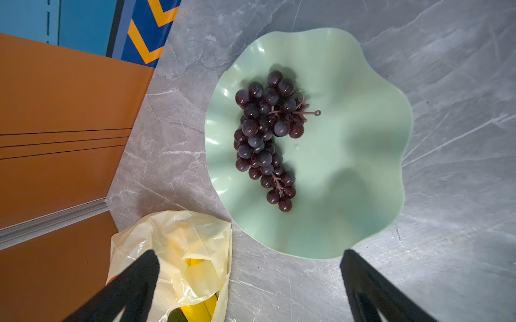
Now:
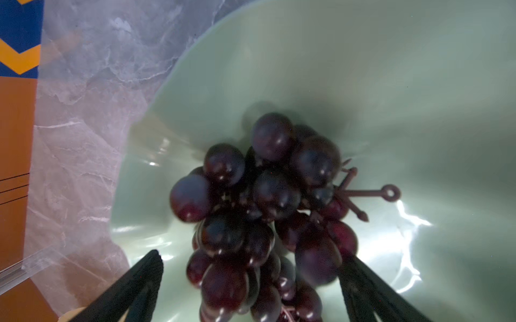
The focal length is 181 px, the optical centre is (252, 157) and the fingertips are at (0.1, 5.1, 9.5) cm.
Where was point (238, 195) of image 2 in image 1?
[259, 102]
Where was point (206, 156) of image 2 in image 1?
[249, 86]
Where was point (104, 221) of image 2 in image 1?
[177, 153]
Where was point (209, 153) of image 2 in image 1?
[250, 85]
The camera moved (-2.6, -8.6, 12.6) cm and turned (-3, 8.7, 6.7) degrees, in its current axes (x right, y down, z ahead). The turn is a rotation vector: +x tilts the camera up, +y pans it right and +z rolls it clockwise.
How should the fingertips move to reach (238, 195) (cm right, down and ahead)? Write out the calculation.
Same point in image 1: (259, 102)
Lens distortion: small, but non-square pixels can throw off triangulation
Estimated depth ≈ 8.0 cm
Right of the camera = (x - centre x) × depth / focal length = (238 - 252) × 8.0 / 181 = -0.6 cm
Down from the camera = (y - centre y) × depth / focal length = (195 - 157) × 8.0 / 181 = 1.7 cm
From the fingertips = (right, down, depth) - fingertips = (-0.6, 1.7, 8.0) - (0.1, 5.1, 9.5) = (-0.7, -3.4, -1.5) cm
Between the fingers? no
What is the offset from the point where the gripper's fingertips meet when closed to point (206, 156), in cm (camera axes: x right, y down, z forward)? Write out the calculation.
Same point in image 1: (249, 86)
Lens distortion: small, but non-square pixels can throw off triangulation
Estimated depth ≈ 7.7 cm
Right of the camera = (x - centre x) × depth / focal length = (206 - 252) × 7.7 / 181 = -2.0 cm
Down from the camera = (y - centre y) × depth / focal length = (156 - 157) × 7.7 / 181 = 0.0 cm
From the fingertips = (right, down, depth) - fingertips = (-2.0, 0.0, 7.7) - (0.1, 5.1, 9.5) = (-2.1, -5.1, -1.8) cm
Between the fingers? no
